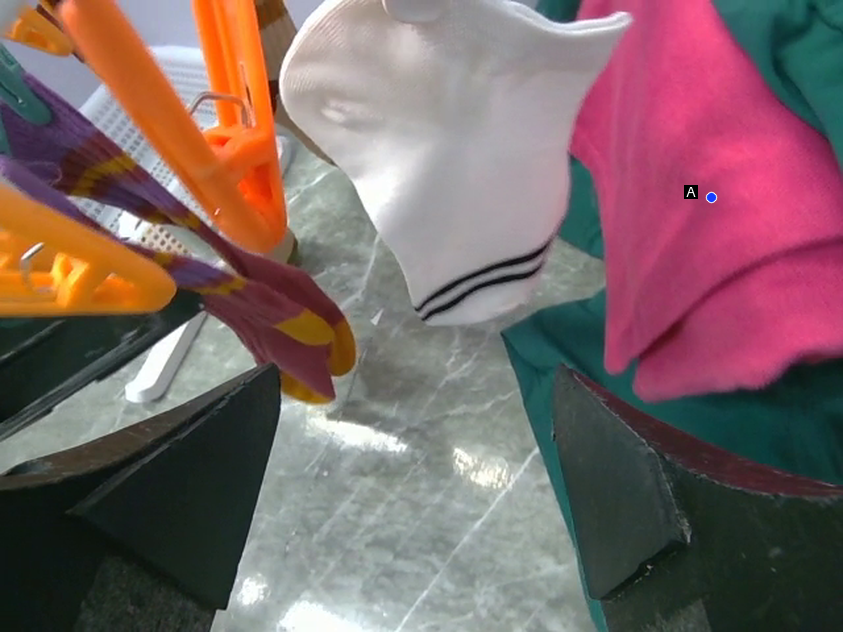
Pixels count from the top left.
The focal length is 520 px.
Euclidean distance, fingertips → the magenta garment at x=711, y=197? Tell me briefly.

From the end effector fingertips to the magenta garment at x=711, y=197 it is 12 centimeters.

